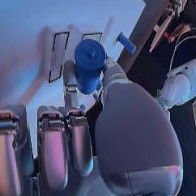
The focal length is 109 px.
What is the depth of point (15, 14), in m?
0.064
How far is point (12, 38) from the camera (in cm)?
7.3
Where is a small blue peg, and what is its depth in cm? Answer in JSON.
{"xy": [125, 44], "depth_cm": 21.8}
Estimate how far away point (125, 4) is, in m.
0.174
